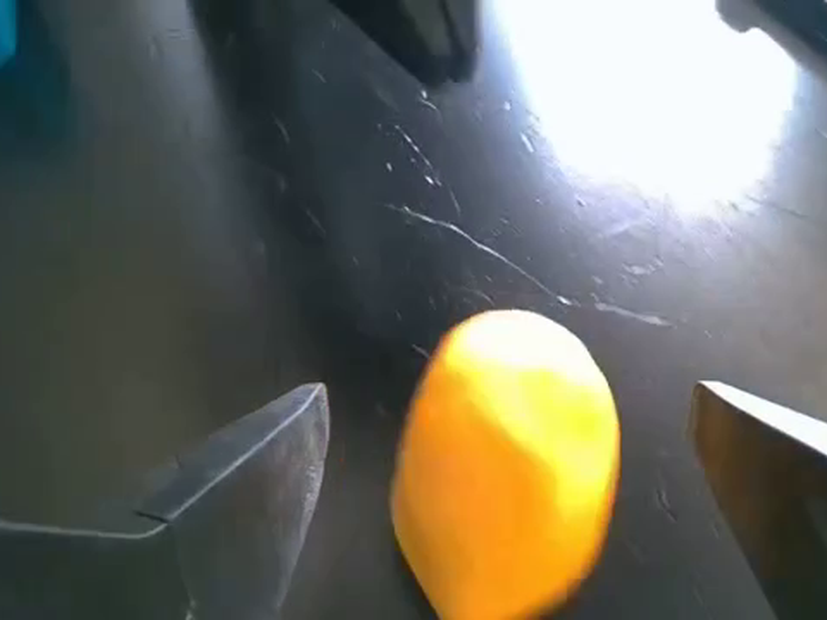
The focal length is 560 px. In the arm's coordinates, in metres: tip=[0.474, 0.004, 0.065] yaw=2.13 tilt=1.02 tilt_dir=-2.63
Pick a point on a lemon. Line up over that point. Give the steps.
Lemon: at (503, 484)
Going straight down, the gripper lands at: (512, 430)
Error right in the picture ~ -0.001 m
Error up in the picture ~ -0.010 m
Picture right, in the arm's axes = (cos(yaw), sin(yaw)) = (cos(2.13), sin(2.13)) = (-0.531, 0.848)
Picture up, in the arm's axes = (-sin(yaw), cos(yaw)) = (-0.848, -0.531)
Move = error right * picture right + error up * picture up = -0.001 * (-0.531, 0.848) + (-0.010) * (-0.848, -0.531) = (0.009, 0.004) m
Goal = tip + move = (0.474, 0.004) + (0.009, 0.004) = (0.483, 0.008) m
Length of the move = sqrt(0.009**2 + 0.004**2) = 0.010 m
Lined up before moving (within 0.02 m)? 0.010 < 0.02, so yes
